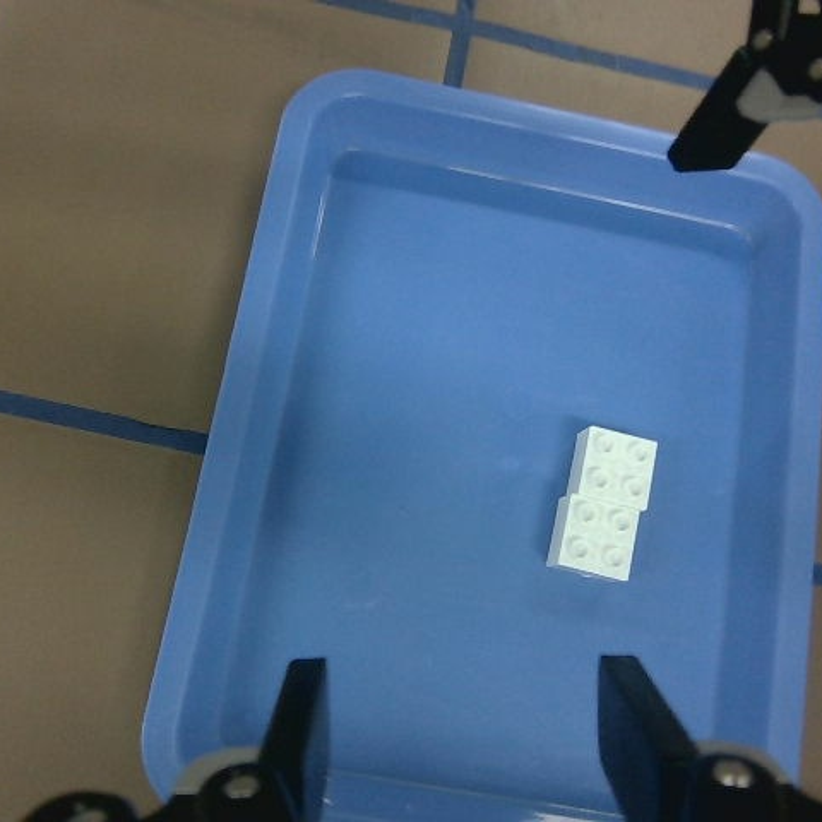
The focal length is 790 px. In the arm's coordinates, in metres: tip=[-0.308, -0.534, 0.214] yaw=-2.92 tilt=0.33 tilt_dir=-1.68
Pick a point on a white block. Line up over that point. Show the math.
White block: at (613, 463)
Where the gripper would land: (377, 632)
Gap right in the image ≈ 0.113 m
Gap up in the image ≈ 0.077 m
Image right, in the arm's axes = (cos(yaw), sin(yaw)) = (cos(-2.92), sin(-2.92)) = (-0.976, -0.220)
Image up, in the arm's axes = (-sin(yaw), cos(yaw)) = (0.220, -0.976)
Move = gap right * image right + gap up * image up = 0.113 * (-0.976, -0.220) + 0.077 * (0.220, -0.976) = (-0.093, -0.100) m
Target = tip + move = (-0.308, -0.534) + (-0.093, -0.100) = (-0.401, -0.634) m
Length of the move = sqrt((-0.093)^2 + (-0.100)^2) = 0.137 m
Lined up before the move (within 0.02 m)? 0.137 >= 0.02, so no
